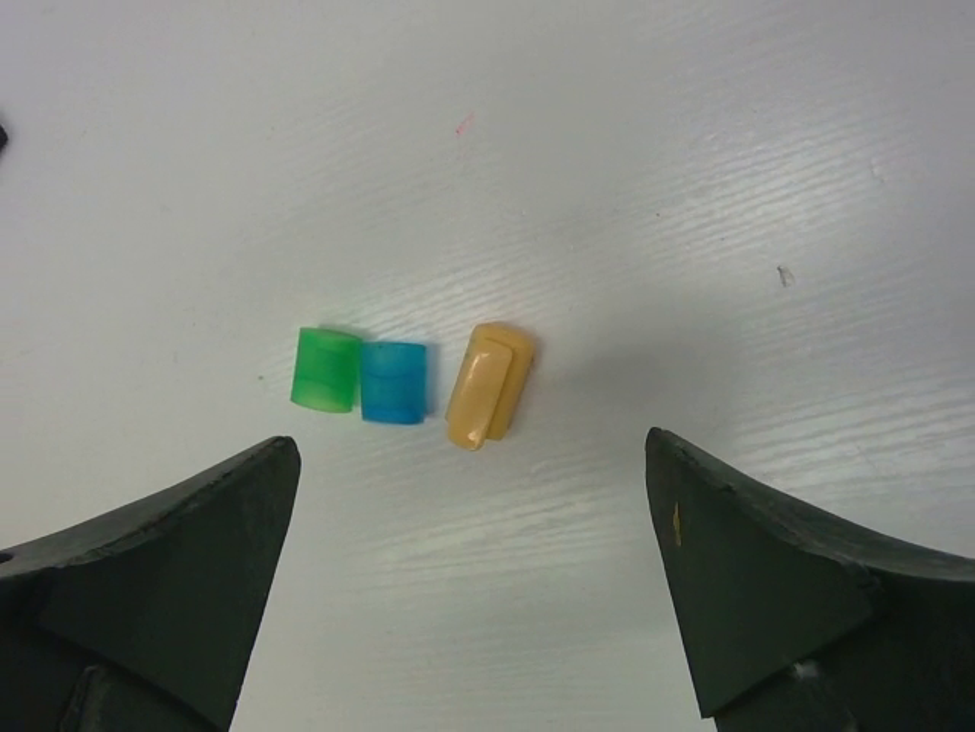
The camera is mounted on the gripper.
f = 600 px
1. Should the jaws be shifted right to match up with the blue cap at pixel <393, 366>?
No.
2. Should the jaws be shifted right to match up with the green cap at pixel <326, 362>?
No.
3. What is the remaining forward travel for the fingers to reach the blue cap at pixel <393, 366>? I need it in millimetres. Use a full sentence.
Depth-wise, along the approach, the blue cap at pixel <393, 366> lies in front of the fingers by 67 mm.
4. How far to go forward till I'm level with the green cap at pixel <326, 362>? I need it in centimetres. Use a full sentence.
Only counting the approach direction, the green cap at pixel <326, 362> is forward of the fingertip plane by 7.4 cm.
